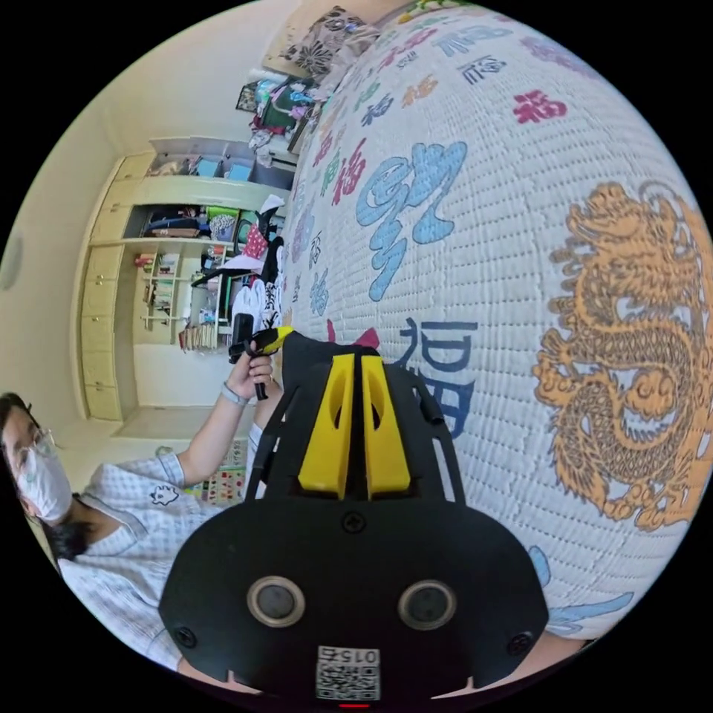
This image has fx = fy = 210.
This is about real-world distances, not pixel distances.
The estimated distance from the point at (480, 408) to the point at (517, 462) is 3.7 cm.
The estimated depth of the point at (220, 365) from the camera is 237.9 cm.
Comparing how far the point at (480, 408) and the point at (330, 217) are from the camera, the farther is the point at (330, 217).
